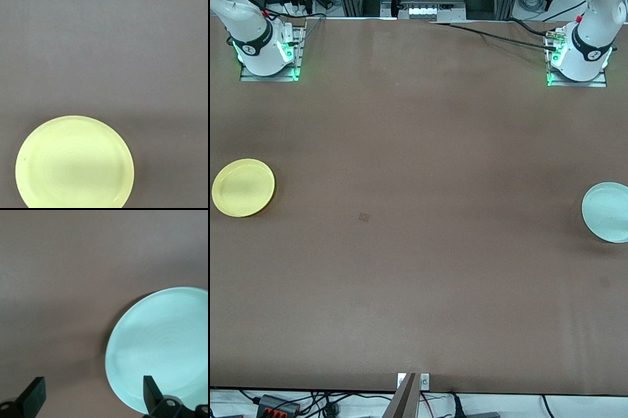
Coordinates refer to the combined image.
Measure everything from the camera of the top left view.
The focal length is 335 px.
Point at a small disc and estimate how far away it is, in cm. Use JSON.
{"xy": [74, 171], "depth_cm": 53.5}
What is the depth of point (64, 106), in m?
0.522
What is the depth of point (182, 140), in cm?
53.1
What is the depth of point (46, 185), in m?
0.538
